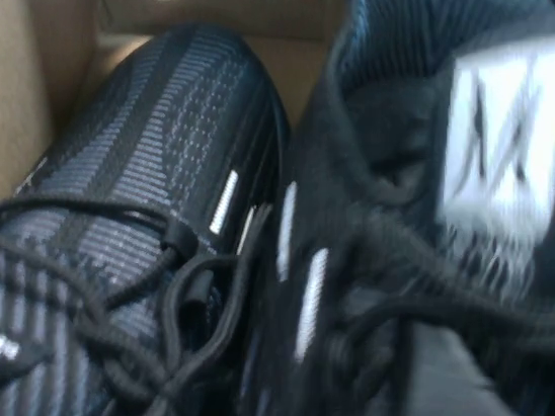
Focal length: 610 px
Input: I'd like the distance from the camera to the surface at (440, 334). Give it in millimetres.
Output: 99mm
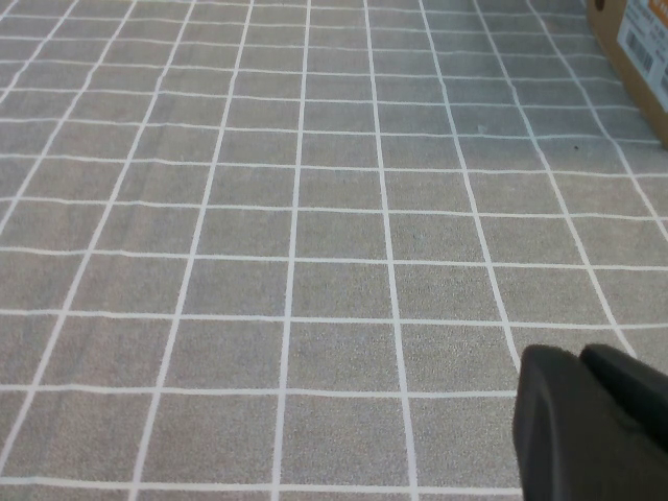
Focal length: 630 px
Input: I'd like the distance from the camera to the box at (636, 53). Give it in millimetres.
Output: 429mm
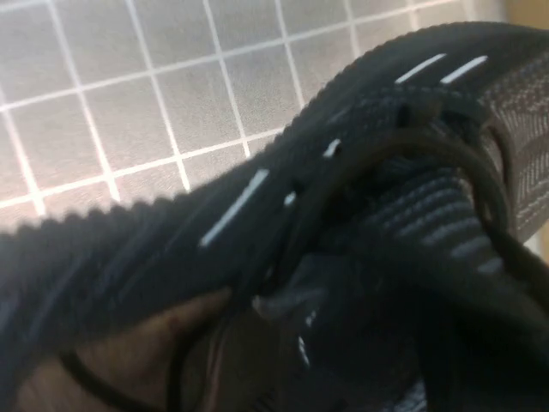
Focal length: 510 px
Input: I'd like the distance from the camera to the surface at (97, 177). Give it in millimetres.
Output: 283mm
